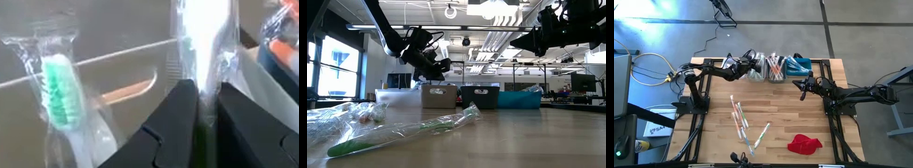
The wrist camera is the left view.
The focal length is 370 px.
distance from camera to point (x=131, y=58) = 165 millimetres
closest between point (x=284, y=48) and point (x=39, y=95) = Point (x=39, y=95)
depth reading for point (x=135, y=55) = 165 millimetres
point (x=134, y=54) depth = 164 millimetres
